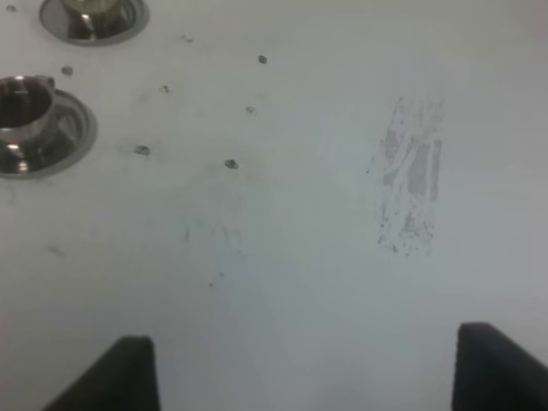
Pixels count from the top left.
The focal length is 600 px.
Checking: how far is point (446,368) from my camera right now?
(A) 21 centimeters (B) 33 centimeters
B
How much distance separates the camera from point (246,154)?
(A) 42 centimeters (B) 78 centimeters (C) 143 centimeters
A
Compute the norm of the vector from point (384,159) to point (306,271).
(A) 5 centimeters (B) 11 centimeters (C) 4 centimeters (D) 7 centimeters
B
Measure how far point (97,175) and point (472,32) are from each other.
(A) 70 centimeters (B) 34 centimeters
B
